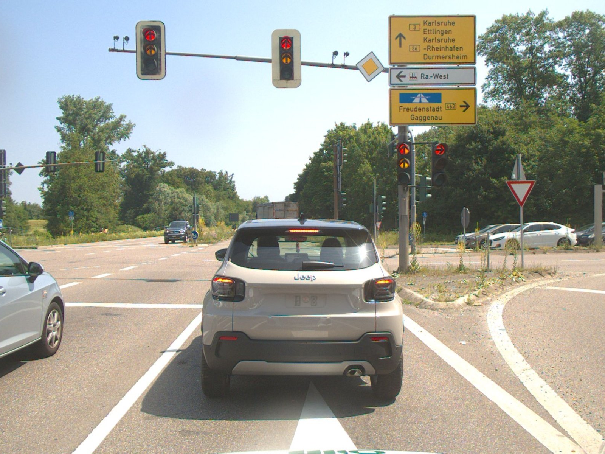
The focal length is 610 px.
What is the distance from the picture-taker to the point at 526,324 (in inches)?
374

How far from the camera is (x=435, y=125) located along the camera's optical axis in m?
16.7

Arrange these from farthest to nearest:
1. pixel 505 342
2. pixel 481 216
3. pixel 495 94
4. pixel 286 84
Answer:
pixel 495 94
pixel 481 216
pixel 286 84
pixel 505 342

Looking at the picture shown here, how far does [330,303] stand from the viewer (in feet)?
16.2

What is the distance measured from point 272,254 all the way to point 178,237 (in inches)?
1854

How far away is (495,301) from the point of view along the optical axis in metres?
11.9

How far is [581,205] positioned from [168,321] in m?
51.4

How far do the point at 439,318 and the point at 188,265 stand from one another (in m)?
13.5

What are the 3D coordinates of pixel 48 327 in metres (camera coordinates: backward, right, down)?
(-6.74, -2.80, 1.05)

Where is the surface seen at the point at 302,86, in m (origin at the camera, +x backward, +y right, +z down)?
(-16.42, -0.01, -3.61)

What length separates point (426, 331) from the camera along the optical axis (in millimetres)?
8774

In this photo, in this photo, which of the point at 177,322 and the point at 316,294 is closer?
the point at 316,294

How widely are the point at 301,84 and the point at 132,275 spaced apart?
699 cm

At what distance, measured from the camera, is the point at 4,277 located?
567 cm

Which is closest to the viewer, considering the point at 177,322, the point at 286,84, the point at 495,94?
the point at 177,322

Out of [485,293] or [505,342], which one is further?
[485,293]

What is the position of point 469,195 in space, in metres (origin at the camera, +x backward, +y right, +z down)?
(-55.57, 15.21, -2.72)

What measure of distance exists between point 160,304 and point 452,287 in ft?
20.6

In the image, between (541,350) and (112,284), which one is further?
(112,284)

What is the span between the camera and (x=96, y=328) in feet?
28.7

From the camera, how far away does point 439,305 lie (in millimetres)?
11096

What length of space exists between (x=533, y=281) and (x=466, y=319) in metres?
6.71

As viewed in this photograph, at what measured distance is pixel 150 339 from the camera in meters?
7.97
